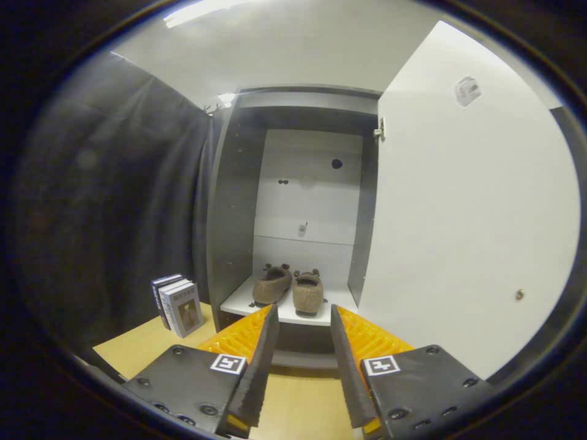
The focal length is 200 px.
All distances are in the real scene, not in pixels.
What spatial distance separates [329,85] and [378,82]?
0.832m

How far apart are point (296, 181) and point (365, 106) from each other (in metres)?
0.372

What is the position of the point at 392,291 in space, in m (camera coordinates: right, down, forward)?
(0.149, 0.124, 0.260)

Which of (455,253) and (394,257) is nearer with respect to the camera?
(455,253)

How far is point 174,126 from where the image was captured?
83.3cm

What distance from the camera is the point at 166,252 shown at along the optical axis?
2.958ft

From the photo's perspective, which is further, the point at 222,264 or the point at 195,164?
the point at 195,164

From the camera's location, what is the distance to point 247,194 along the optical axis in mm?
589

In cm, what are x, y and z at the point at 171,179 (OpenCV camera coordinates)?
(-66.0, -25.0, 91.8)

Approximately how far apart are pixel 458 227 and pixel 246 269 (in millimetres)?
599

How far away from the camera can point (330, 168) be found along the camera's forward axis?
2.210 feet

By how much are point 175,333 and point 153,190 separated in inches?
29.28

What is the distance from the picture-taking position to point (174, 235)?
962mm

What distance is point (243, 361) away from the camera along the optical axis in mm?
64

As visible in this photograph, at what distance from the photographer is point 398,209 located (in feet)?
0.912

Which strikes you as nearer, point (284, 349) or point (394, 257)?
point (394, 257)

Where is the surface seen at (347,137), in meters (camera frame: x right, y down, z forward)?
(0.189, -0.355, 0.665)

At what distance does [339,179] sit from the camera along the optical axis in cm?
67.0

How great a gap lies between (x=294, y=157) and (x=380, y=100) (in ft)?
1.265

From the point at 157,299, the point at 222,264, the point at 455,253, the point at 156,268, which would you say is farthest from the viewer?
the point at 156,268

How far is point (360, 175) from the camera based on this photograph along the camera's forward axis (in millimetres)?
659

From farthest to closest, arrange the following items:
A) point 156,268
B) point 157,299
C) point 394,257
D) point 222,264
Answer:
point 156,268
point 157,299
point 222,264
point 394,257

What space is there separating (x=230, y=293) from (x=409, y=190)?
1.645ft
